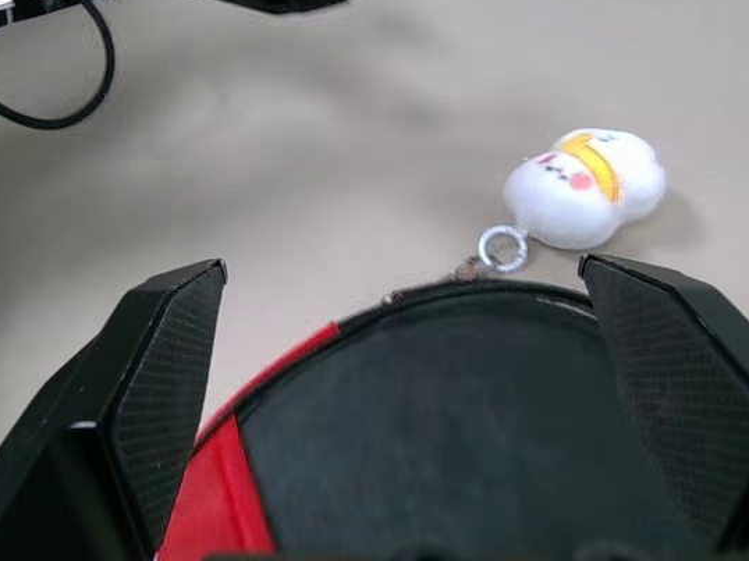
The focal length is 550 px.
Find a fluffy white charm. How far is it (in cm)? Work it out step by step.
Pixel: (597, 181)
Edges: (481, 254), (650, 147)
Apparent size = sqrt((650 - 481)**2 + (254 - 147)**2) = 200 px
Actual size ~ 8.7 cm
Distance = focal length * actual size / apparent size = 550 * 8.7 / 200 = 23.9 cm
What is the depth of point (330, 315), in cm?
24.7
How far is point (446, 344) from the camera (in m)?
0.223
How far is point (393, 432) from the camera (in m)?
0.202
